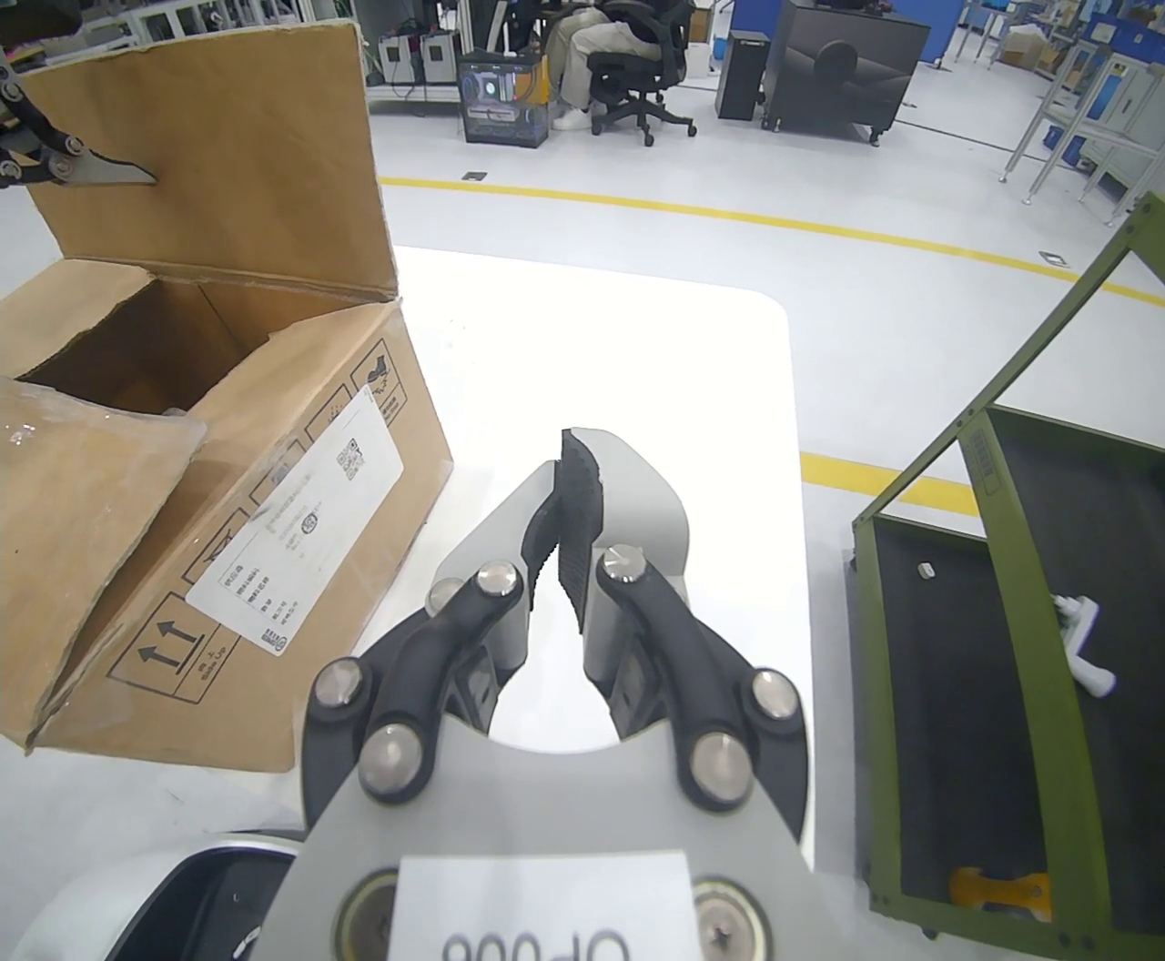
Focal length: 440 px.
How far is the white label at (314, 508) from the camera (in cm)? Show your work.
Actual span ≈ 13.1 cm
Edge pixels: (231, 629), (380, 414)
Apparent span = √((380 − 231)² + (629 − 414)²) = 262 px
Distance from the camera = focal length × actual span / apparent span = 440 × 13.1 / 262 = 22.0 cm
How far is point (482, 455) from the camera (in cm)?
38.8
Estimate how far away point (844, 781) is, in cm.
72.9
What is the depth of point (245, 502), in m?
0.19
